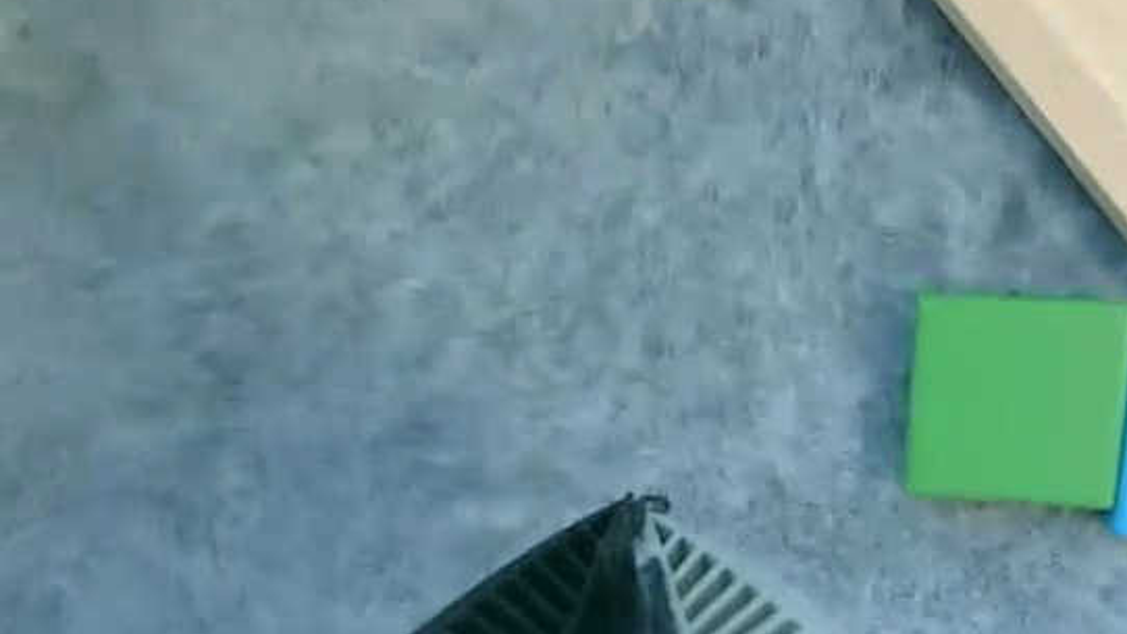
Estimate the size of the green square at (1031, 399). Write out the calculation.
Actual size ≈ 3.5 cm
Edges: (911, 391), (1126, 407)
Size in the image = √((1126 - 911)² + (407 - 391)²) = 216 px
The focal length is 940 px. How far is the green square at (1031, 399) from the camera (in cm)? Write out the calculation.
Depth = focal length × actual size / size in the image = 940 × 3.5 / 216 = 15.2 cm
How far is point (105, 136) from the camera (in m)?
0.20
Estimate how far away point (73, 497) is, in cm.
21.1
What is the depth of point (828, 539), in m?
0.18
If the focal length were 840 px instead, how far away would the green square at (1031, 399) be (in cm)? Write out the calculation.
Depth = focal length × actual size / size in the image = 840 × 3.5 / 216 = 13.6 cm
